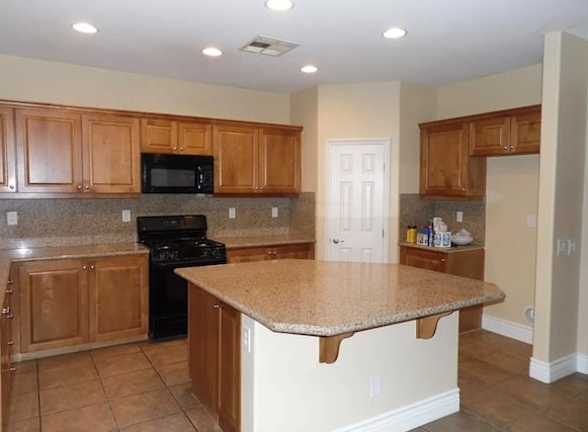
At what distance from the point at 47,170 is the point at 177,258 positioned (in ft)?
4.46

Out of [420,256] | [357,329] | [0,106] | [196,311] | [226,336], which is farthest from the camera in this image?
[420,256]

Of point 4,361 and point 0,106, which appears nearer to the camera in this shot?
point 4,361

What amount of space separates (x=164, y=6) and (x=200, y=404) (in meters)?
2.61

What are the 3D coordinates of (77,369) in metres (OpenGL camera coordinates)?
(-1.74, -1.24, -3.50)

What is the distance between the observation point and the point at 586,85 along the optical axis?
3.39 metres

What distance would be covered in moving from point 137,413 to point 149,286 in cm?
142

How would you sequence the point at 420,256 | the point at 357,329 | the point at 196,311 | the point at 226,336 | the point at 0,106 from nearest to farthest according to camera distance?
the point at 357,329, the point at 226,336, the point at 196,311, the point at 0,106, the point at 420,256

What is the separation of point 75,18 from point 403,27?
228 cm

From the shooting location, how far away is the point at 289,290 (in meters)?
2.37

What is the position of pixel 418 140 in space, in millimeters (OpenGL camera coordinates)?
(1383, 842, -4830)

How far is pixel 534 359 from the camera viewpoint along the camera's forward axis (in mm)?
3367

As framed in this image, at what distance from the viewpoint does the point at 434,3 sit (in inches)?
107

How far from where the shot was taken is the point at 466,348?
13.2ft

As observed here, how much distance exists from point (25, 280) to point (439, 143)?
4091 millimetres

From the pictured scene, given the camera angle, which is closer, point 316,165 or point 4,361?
point 4,361

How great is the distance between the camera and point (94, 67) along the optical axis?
4207 millimetres

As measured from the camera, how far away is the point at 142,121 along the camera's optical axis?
4221 millimetres

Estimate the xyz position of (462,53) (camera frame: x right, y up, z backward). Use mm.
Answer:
(1428, 1384, -3702)

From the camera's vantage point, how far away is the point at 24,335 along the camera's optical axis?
3.60m

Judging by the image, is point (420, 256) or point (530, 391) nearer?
point (530, 391)

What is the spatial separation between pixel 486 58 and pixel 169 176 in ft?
10.3

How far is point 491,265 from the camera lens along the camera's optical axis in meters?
4.51
